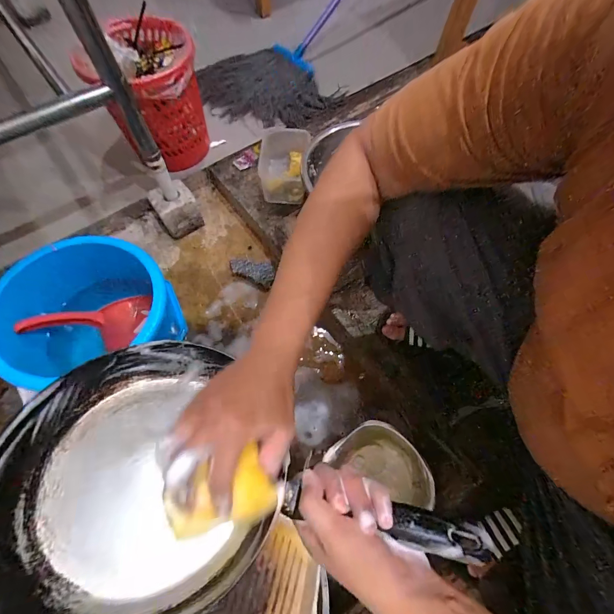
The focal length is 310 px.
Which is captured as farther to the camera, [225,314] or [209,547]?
[225,314]

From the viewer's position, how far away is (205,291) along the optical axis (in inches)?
31.52

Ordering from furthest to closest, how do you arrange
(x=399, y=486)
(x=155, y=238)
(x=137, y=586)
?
(x=155, y=238) → (x=399, y=486) → (x=137, y=586)

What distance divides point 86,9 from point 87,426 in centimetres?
60.4

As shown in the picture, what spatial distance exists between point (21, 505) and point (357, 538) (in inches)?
11.44

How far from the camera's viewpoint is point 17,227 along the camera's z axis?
0.794 metres

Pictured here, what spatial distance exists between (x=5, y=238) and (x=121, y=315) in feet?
1.552

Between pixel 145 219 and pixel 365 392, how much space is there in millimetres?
768

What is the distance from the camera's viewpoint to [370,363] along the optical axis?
2.298ft

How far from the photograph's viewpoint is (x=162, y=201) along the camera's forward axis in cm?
80.3

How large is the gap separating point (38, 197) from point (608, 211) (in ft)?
3.784

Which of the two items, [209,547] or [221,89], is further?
[221,89]

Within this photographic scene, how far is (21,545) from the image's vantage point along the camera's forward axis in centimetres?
25.3

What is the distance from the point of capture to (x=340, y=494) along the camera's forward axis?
277 mm

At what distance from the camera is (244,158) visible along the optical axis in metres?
0.900

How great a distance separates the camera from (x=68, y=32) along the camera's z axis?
0.579m

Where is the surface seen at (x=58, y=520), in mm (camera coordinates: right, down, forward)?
(-216, 186, 268)

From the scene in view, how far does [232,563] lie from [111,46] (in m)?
0.917

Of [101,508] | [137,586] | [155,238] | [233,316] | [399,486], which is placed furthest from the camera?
[155,238]

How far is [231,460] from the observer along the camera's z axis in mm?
268

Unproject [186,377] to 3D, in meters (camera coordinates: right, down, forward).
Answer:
(-0.150, 0.087, 0.382)

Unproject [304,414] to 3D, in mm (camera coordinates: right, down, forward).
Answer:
(-5, 237, 682)

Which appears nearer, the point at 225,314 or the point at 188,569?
the point at 188,569
